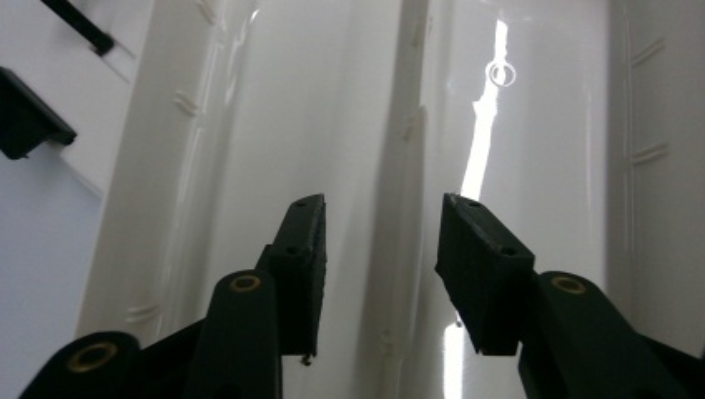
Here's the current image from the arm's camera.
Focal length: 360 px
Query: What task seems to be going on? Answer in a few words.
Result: Reaching into a white container
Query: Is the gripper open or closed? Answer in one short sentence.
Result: The gripper is open.
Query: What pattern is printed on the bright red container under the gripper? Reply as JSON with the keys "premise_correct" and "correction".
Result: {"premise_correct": false, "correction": "The container under the gripper is plain white, not bright red, and no printed pattern is visible on it."}
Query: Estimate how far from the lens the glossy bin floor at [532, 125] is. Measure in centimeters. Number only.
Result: 19.2
